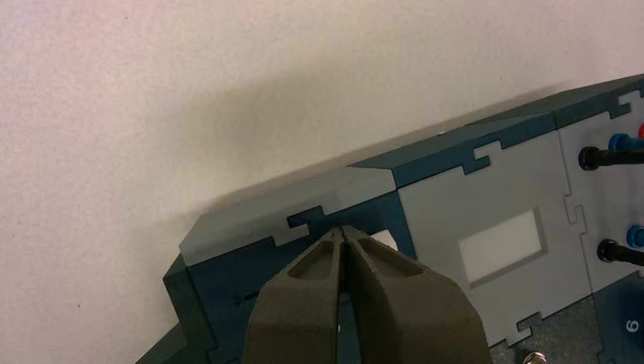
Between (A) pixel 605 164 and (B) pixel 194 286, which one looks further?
(A) pixel 605 164

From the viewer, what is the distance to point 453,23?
0.25 m

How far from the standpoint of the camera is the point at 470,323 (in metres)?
0.07

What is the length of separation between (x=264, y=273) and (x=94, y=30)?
18.4 cm

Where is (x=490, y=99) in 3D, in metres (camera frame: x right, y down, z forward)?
(0.137, -0.068, 0.265)

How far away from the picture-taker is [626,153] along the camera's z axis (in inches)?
6.35

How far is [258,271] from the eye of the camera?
0.14 m

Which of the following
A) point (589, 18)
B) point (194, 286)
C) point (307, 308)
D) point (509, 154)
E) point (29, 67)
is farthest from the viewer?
point (589, 18)

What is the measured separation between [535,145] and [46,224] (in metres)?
0.29

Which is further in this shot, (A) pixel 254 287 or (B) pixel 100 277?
(B) pixel 100 277

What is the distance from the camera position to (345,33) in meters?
0.23

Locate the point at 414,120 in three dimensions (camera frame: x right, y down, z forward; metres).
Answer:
(0.071, -0.048, 0.251)

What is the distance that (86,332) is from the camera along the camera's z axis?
20.8 cm

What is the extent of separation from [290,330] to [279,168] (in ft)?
0.55

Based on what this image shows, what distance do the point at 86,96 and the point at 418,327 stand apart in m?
0.23

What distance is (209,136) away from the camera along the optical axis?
0.716 feet

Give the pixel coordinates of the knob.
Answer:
(385, 241)

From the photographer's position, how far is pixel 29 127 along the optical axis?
0.19 meters
